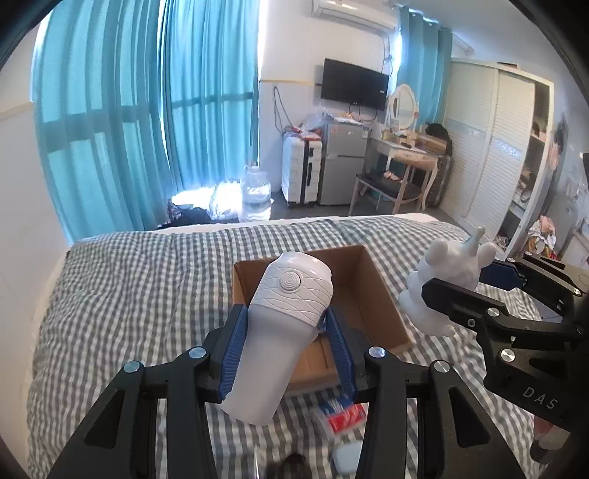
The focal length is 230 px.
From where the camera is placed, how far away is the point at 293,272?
0.390ft

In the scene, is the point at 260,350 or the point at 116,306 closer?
the point at 260,350

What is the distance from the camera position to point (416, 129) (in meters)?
2.045

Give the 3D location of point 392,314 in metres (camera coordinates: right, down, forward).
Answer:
(0.153, 0.088, 0.289)

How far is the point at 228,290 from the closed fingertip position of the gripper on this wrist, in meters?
0.324

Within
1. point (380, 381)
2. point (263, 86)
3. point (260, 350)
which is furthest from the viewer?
point (263, 86)

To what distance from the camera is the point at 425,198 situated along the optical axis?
7.427 feet

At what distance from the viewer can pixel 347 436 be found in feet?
0.784

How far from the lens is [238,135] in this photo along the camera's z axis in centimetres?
202.3

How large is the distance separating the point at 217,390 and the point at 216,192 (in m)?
2.003

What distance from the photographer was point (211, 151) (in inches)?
80.32

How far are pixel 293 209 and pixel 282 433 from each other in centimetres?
194.5

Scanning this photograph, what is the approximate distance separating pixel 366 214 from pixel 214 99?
185.7 centimetres

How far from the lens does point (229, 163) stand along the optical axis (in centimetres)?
216.6

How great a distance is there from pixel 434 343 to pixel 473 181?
2.648 m

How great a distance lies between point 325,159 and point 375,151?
26.56 inches

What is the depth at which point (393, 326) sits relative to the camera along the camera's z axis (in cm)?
28.6

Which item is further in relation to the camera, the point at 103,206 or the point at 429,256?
the point at 103,206

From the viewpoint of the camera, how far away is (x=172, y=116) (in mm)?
1681

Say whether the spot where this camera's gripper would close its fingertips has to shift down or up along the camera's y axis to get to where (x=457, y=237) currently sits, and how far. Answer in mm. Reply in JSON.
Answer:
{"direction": "up", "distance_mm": 73}

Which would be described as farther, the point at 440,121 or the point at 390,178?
the point at 440,121

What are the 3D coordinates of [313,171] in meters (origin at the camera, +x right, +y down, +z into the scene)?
(0.247, -0.699, 1.873)

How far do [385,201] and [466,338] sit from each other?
6.864 ft

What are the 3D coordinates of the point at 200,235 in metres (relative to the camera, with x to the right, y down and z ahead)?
(-0.214, -0.043, 0.548)

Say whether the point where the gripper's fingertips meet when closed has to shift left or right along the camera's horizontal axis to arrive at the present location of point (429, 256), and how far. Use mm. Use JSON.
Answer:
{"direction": "right", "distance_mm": 81}

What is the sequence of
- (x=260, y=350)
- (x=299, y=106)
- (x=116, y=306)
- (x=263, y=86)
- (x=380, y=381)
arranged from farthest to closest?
(x=299, y=106)
(x=263, y=86)
(x=116, y=306)
(x=260, y=350)
(x=380, y=381)

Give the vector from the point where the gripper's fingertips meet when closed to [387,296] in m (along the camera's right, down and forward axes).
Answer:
(0.149, 0.029, 0.173)
